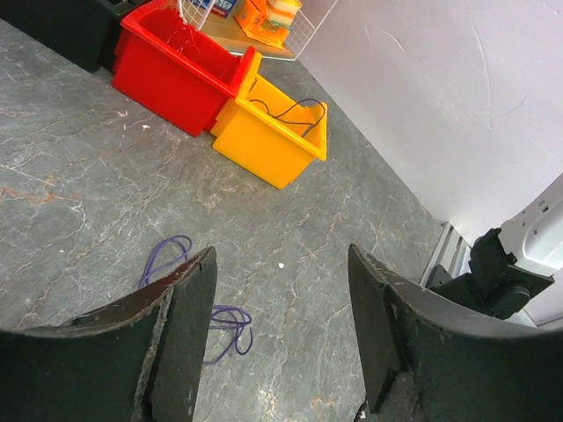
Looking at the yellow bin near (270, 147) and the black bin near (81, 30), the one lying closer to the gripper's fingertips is the yellow bin.
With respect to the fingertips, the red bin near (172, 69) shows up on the left side of the frame.
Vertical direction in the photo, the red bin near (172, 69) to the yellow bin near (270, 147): down.
